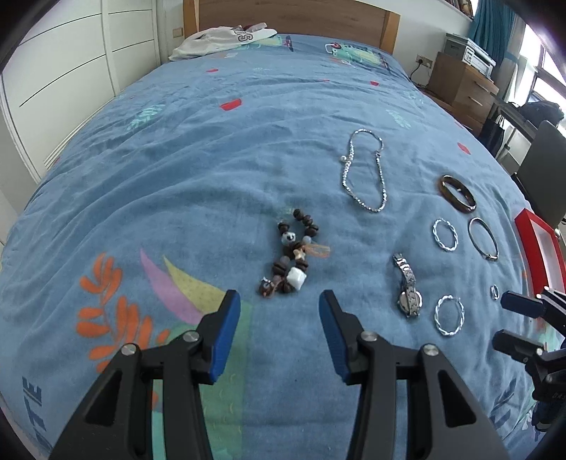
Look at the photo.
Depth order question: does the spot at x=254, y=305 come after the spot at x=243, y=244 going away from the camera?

nope

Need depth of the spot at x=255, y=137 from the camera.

10.0 inches

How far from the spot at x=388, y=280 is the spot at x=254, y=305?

4.5 inches

